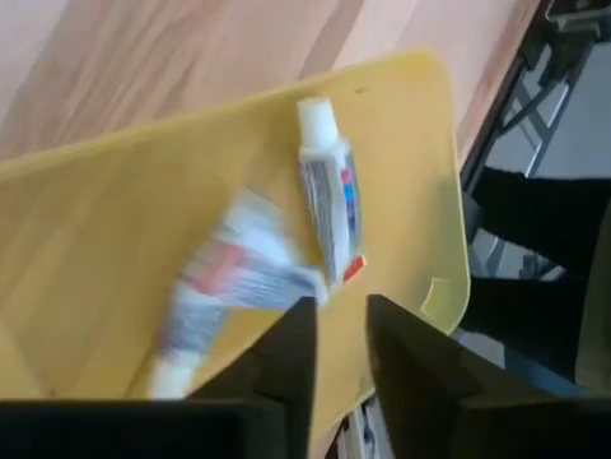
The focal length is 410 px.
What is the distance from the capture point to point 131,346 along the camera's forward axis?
0.178 meters

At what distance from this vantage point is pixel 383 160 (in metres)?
0.243

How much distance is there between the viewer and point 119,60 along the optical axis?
0.157m

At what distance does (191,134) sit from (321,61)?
0.078 metres

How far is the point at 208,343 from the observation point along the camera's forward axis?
0.577 ft

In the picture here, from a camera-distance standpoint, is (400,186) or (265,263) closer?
(265,263)

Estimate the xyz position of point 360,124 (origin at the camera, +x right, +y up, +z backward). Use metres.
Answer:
(0.031, 0.058, -0.229)

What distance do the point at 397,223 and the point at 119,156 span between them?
0.164 metres

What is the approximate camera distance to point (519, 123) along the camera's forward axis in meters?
0.303

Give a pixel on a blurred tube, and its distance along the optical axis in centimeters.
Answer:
(215, 287), 18.4 centimeters

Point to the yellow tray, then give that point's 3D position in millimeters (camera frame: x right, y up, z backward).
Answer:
(407,115), at (62, 68, -248)

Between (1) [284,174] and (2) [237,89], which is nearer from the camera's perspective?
(2) [237,89]

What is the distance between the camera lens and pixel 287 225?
0.686 ft

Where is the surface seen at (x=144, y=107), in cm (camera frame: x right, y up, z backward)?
(-6.4, 4.8, -16.4)

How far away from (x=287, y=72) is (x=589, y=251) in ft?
2.156

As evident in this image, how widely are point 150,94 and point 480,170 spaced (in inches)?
9.26

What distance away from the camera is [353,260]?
23.2 cm

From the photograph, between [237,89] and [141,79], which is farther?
[237,89]

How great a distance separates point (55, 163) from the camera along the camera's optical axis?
0.150 meters
